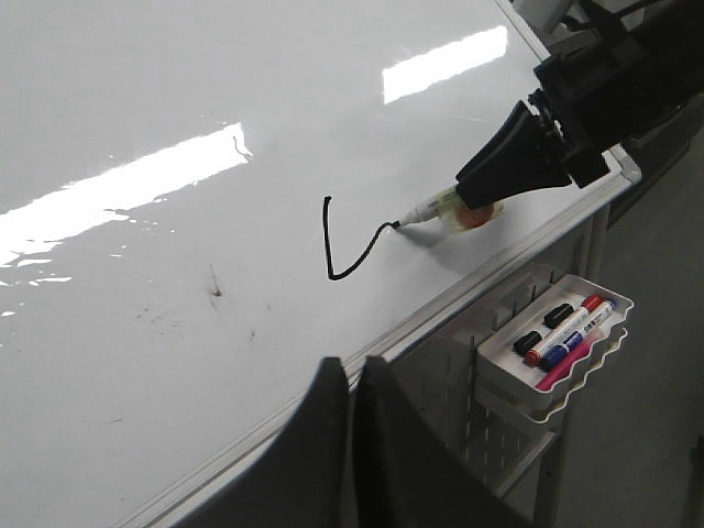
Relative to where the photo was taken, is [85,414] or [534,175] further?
[534,175]

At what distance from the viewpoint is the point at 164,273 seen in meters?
0.332

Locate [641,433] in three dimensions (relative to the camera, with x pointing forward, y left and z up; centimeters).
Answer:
(133.3, -70.3, -46.7)

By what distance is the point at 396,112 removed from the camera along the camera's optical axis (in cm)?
47.8

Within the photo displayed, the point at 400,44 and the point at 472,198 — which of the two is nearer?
the point at 472,198

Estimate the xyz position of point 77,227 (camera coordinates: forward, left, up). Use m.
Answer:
(0.321, 0.162, 0.009)

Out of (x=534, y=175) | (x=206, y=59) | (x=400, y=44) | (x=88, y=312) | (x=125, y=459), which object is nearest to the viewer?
(x=125, y=459)

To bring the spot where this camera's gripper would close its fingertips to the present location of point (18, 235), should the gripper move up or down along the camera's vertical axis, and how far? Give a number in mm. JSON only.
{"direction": "up", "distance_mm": 36}

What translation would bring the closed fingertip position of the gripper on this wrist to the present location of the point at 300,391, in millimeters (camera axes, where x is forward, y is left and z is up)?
(223, 32, -60)

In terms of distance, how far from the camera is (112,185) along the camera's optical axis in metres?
0.340

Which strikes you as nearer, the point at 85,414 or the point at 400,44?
the point at 85,414

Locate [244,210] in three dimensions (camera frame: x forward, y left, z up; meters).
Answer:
(0.373, 0.074, 0.022)

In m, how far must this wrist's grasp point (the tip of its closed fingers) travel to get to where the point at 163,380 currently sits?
0.224

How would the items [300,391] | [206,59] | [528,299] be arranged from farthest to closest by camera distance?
[528,299], [206,59], [300,391]

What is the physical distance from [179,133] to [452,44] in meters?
0.308

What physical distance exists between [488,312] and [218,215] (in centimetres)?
33.1

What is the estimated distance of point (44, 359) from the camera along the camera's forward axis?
287mm

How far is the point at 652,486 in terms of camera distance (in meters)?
1.269

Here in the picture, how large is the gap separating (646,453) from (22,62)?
1.462 m

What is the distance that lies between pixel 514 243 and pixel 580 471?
0.975 meters

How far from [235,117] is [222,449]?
229 millimetres

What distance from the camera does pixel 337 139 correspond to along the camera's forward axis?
435 mm

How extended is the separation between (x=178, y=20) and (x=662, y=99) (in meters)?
0.337

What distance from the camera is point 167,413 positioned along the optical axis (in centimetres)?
30.2

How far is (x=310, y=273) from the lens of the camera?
14.80 inches

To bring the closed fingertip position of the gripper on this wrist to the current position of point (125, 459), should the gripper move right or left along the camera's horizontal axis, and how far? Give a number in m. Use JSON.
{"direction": "left", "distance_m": 0.118}

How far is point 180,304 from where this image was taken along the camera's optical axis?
329mm
